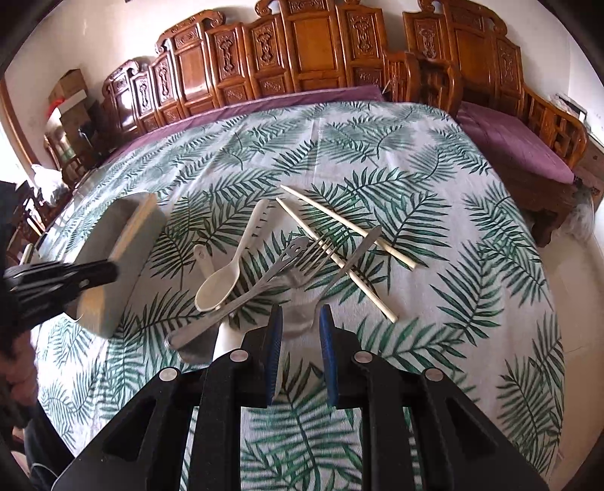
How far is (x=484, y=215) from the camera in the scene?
0.21 meters

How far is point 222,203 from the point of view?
11.78 inches

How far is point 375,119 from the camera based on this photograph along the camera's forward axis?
0.39 metres

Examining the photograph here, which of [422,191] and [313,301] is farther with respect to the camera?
[422,191]

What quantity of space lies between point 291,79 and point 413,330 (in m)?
1.21

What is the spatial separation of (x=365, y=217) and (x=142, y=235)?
27.8cm

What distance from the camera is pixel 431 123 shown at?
0.37 m

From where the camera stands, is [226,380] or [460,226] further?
[460,226]

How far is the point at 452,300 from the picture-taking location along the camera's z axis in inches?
6.65

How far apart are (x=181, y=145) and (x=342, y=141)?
1.366 feet

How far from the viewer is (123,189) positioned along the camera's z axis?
0.44 metres

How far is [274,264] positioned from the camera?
0.23 metres

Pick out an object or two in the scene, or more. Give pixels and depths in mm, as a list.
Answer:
- white soup spoon [217,287]: 208 mm
- metal knife [355,257]: 212 mm

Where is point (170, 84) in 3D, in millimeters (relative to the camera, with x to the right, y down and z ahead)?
(-812, -1063, 980)

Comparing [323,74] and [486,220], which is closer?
[486,220]

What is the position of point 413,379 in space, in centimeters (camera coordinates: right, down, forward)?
(4.2, 4.6, 7.0)

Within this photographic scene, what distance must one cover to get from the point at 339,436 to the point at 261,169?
0.34 m

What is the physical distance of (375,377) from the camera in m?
0.07
